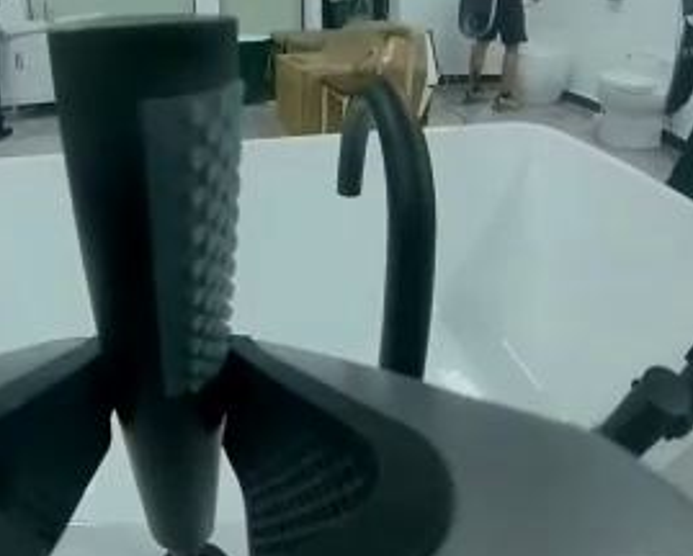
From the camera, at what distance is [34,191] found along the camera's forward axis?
0.60 metres

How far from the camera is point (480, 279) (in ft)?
3.42

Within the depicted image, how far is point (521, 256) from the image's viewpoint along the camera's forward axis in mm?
969

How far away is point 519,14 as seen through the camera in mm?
2754

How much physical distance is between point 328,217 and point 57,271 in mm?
614

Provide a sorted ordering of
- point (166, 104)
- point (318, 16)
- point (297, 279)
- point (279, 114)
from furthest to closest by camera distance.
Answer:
point (318, 16), point (279, 114), point (297, 279), point (166, 104)

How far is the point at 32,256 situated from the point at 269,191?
53.9 centimetres

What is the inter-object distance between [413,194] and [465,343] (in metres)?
0.87

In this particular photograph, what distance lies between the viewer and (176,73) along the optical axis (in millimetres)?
51

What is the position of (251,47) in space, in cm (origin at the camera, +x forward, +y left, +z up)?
(247.9, 59.8, 166.3)

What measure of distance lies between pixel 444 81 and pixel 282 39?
1.85m

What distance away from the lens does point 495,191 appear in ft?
3.24

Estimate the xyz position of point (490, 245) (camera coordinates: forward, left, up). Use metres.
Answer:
(1.021, -0.352, 0.066)

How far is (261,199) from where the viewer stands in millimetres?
806

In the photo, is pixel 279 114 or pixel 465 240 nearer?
pixel 465 240

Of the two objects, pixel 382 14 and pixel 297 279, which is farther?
pixel 382 14

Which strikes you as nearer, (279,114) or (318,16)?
(279,114)

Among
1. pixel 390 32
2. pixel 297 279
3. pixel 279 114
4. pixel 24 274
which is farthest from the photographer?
pixel 279 114

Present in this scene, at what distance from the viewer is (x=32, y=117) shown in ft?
7.31

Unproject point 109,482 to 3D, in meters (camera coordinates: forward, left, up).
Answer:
(0.581, 0.354, -0.375)

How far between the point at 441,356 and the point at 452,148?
0.47m

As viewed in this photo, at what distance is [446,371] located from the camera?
3.157ft

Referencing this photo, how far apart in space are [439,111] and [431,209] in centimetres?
305.6
